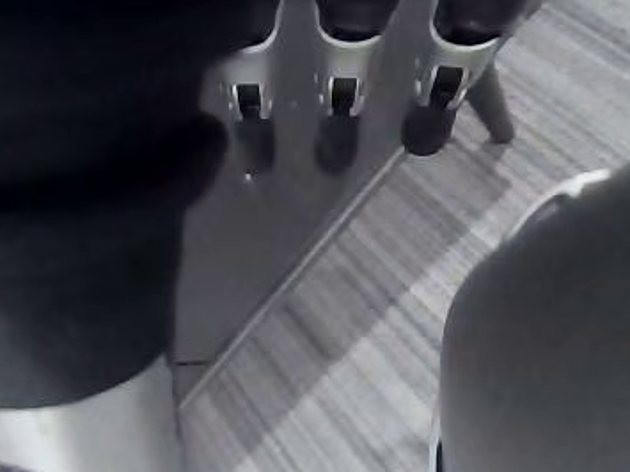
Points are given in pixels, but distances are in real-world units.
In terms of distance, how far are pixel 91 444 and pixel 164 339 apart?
16 mm

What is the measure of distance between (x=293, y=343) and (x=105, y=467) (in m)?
0.735

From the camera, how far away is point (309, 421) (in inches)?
29.34

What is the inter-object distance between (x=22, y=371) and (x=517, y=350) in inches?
4.67

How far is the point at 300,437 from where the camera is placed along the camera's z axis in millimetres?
746

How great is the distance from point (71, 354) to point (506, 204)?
2.296 ft

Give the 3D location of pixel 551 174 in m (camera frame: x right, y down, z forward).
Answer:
(0.280, -0.070, 0.693)

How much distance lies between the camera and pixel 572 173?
2.241 ft

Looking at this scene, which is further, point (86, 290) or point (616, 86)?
point (616, 86)

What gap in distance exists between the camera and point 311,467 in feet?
2.382

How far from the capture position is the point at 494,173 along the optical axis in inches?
28.48

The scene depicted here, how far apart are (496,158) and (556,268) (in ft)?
2.032

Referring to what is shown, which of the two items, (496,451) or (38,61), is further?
(496,451)

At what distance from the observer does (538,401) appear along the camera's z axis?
0.425 ft

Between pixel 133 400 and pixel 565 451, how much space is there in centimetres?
10.0

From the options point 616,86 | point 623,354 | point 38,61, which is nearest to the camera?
point 38,61

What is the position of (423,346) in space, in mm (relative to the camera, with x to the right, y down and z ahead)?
(139, 145, 705)

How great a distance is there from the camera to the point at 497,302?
14.9 cm

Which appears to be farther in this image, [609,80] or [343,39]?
[609,80]

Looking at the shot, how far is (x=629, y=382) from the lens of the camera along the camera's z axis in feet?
0.387

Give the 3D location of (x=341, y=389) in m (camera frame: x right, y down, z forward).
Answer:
(0.037, 0.214, 0.737)

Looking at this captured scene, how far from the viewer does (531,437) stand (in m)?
0.128

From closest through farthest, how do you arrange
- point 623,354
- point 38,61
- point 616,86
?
point 38,61 → point 623,354 → point 616,86
